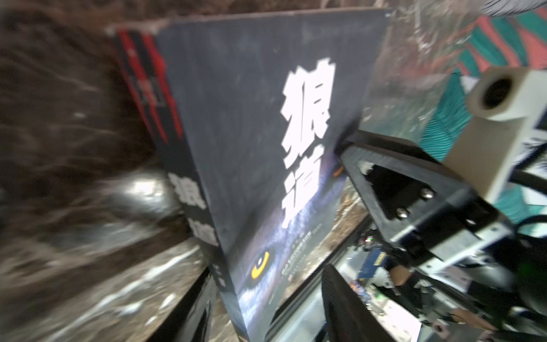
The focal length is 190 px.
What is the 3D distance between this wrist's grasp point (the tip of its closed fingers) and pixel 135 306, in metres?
0.069

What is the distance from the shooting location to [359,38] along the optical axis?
0.109 meters

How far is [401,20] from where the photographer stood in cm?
18.5

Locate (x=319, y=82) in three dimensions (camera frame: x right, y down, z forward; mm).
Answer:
(26, -38, 94)

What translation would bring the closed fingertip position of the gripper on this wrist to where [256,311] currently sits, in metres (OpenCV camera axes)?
(-0.007, 0.044, 0.040)

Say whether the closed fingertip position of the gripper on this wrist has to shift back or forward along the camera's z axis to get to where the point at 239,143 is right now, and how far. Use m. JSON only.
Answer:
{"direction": "back", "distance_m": 0.027}

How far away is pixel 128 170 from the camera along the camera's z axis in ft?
0.234

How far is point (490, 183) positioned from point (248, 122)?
182 millimetres

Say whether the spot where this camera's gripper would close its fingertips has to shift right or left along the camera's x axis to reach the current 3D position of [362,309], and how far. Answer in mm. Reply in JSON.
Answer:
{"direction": "right", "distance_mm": 33}

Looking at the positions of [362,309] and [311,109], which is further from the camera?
[311,109]

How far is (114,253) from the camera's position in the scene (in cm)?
8.0

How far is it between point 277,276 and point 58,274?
12.1 centimetres

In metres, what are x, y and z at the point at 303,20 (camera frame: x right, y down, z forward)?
(0.013, -0.050, 0.071)

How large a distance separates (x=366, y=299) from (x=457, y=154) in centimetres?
98.4

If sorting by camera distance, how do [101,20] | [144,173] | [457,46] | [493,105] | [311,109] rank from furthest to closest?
[457,46] > [493,105] > [311,109] > [144,173] > [101,20]

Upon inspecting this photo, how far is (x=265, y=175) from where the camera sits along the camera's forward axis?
87 mm

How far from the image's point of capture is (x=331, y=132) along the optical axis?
131 mm

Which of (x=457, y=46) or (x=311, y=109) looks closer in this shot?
(x=311, y=109)

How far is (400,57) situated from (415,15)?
0.037 metres

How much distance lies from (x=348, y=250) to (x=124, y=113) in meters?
0.506

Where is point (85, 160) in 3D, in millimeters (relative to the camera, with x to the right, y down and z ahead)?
(-59, -1, 62)

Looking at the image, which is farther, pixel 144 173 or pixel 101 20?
pixel 144 173

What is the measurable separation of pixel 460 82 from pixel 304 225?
0.763m

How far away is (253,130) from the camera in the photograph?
7.1 cm

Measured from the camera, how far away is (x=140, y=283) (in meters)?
0.094

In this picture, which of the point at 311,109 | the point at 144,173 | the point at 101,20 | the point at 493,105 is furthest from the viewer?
the point at 493,105

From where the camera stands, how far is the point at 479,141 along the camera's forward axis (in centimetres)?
14.7
